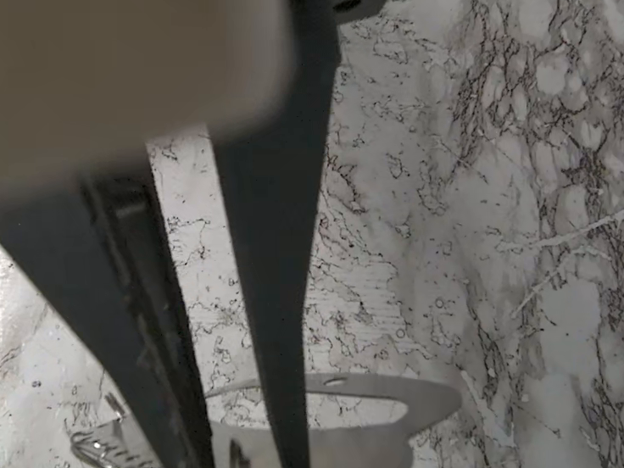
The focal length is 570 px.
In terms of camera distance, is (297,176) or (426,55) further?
(426,55)

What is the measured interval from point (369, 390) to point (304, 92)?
27.7 centimetres

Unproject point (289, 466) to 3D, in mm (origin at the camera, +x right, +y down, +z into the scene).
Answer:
(-5, 40, 108)

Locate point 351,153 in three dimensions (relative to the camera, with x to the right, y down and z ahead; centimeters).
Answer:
(2.3, -4.9, 36.8)

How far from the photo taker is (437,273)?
0.363m

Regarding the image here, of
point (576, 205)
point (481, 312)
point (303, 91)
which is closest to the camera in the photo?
point (303, 91)

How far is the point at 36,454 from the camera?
0.297 m

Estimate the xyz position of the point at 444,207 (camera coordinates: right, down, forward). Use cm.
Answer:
(8.2, -1.7, 37.3)

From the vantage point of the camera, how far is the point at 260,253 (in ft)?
0.298

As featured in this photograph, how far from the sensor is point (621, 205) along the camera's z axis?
1.306 feet

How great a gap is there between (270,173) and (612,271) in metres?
0.360

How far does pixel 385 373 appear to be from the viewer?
1.129ft

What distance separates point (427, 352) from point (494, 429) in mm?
56

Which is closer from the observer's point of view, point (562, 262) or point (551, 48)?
point (562, 262)

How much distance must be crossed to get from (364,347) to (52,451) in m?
0.181

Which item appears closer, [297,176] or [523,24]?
[297,176]

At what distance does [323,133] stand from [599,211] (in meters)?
0.359

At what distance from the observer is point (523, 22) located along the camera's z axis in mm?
414

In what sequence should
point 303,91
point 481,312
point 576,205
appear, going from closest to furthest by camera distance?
point 303,91 < point 481,312 < point 576,205

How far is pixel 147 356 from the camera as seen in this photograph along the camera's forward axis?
92 millimetres

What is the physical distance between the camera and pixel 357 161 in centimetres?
36.7

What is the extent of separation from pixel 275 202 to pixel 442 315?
28.7cm

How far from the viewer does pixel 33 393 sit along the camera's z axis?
0.302 metres
